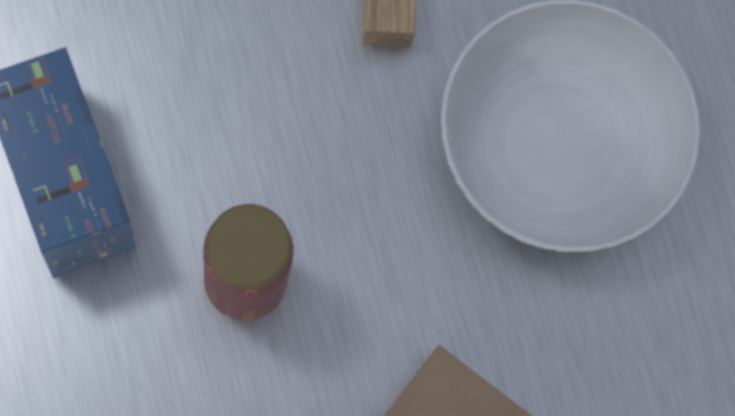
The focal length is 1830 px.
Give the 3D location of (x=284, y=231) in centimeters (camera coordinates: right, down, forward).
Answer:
(-5.5, 1.6, 120.9)

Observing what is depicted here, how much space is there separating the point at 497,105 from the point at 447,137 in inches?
2.75

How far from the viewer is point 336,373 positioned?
1324mm

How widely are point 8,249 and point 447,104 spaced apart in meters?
0.335

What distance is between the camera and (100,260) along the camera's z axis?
52.04 inches

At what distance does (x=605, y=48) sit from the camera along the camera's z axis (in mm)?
1368

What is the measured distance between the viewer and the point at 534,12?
4.403 feet

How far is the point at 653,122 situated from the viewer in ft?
4.475

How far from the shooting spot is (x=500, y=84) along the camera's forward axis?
53.95 inches

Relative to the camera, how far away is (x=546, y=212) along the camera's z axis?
1355 mm

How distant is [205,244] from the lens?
122.2cm

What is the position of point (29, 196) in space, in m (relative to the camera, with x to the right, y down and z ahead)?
(-0.230, -0.008, 1.235)

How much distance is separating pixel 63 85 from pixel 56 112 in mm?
20

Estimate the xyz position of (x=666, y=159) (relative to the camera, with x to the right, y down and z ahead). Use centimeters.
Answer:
(22.0, -3.6, 135.0)

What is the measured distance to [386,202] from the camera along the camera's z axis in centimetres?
135.5
